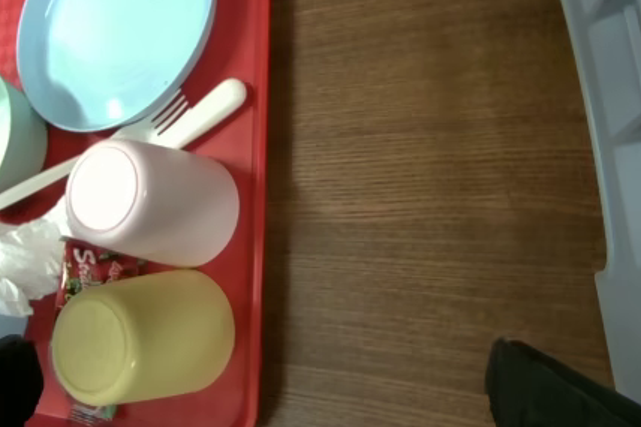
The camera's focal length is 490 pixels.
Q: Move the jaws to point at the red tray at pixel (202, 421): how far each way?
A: 3.8 cm left; 18.3 cm down.
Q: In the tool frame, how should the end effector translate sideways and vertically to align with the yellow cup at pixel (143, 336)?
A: 5.8 cm left; 9.0 cm down.
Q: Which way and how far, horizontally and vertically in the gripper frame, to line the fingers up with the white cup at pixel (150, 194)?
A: 5.6 cm left; 3.3 cm down.
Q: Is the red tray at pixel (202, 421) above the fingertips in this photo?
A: No.
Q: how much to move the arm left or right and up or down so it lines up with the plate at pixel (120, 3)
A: 11.5 cm left; 4.1 cm up.
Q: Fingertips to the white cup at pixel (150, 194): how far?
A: 15.8 cm.
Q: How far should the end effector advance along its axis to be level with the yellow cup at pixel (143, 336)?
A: 10.7 cm.
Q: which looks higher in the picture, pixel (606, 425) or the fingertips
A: The fingertips.
